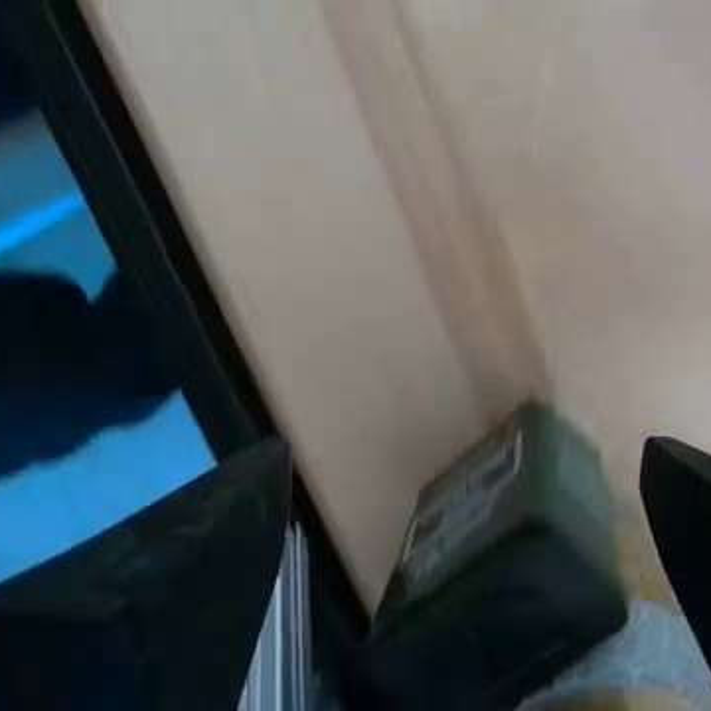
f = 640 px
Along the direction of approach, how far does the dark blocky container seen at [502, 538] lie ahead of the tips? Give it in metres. The dark blocky container seen at [502, 538] is 0.02 metres ahead.
